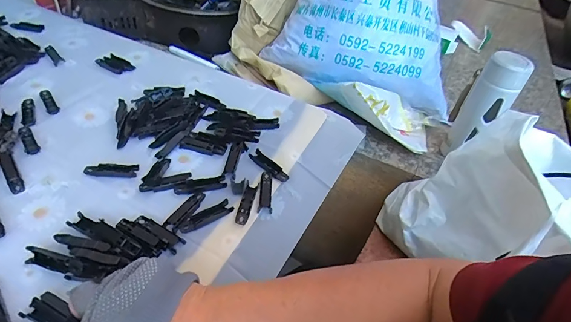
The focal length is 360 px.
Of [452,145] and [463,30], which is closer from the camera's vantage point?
[452,145]

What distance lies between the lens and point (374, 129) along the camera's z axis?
28.51 inches

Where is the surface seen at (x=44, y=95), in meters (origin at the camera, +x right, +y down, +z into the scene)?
(-0.371, -0.100, 0.552)

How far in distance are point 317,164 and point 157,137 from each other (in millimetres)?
232

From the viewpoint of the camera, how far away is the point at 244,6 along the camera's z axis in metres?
0.79

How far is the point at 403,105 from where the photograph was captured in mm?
755

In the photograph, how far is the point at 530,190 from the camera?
0.40m

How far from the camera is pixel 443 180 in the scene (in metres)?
0.52

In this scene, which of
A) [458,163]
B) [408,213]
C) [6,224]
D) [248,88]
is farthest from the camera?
[248,88]

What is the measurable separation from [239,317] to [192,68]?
0.50 m

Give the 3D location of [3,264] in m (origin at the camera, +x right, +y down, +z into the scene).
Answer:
(-0.286, 0.105, 0.366)

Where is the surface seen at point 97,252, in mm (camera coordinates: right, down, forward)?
(-193, 94, 369)

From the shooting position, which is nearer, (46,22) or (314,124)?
(314,124)

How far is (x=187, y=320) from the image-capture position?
0.29 m

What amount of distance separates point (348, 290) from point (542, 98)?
36.78 inches

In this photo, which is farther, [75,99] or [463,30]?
[463,30]

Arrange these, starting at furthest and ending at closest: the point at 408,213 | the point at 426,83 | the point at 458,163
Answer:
1. the point at 426,83
2. the point at 408,213
3. the point at 458,163

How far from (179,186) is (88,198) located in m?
0.11

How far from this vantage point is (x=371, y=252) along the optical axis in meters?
0.60

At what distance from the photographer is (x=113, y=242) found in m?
0.38

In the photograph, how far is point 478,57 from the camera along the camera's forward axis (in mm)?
1113

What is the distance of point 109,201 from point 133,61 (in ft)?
1.06

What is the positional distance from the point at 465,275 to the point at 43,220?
1.435ft
